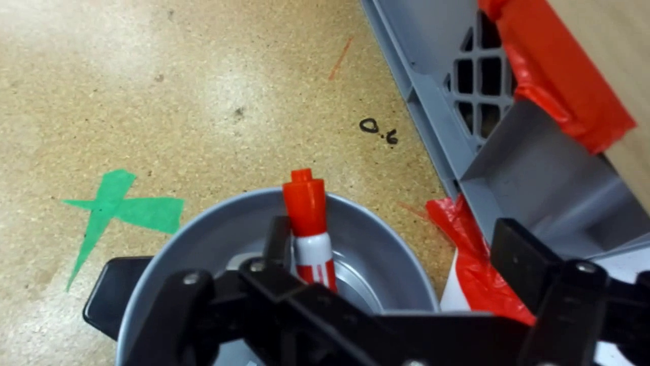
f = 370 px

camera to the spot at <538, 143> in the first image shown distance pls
16.6 cm
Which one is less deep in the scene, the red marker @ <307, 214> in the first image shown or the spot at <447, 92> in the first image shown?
the red marker @ <307, 214> in the first image shown
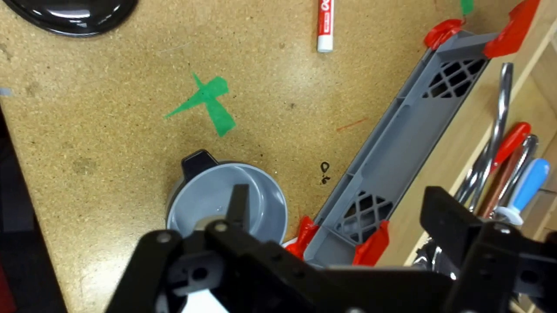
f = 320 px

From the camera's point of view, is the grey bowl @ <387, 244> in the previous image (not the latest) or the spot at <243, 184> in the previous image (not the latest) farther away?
the spot at <243, 184> in the previous image (not the latest)
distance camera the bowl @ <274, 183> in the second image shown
35.2 cm
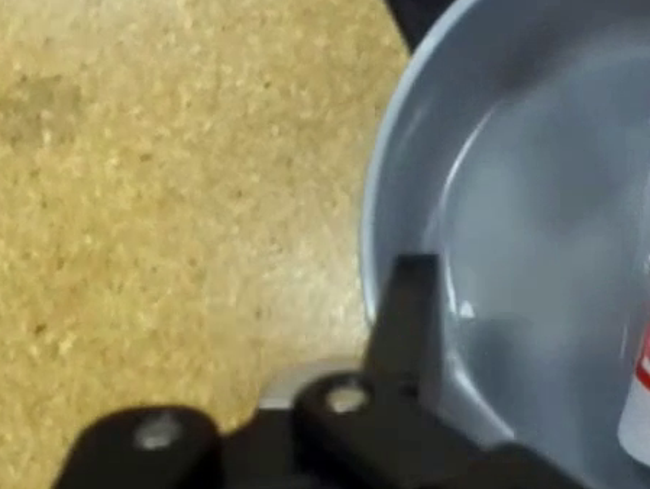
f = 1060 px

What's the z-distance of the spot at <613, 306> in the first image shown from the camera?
11.2 cm
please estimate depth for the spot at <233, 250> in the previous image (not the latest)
10.0 cm
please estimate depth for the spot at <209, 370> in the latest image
24.8 cm
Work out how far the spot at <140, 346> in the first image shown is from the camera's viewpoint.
8.3 cm
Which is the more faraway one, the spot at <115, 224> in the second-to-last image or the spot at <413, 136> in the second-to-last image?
the spot at <413, 136> in the second-to-last image
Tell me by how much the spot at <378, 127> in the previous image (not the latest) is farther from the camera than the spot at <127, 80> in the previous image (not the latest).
12.7 cm
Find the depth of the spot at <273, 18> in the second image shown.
36.6 cm
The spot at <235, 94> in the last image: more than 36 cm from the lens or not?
no
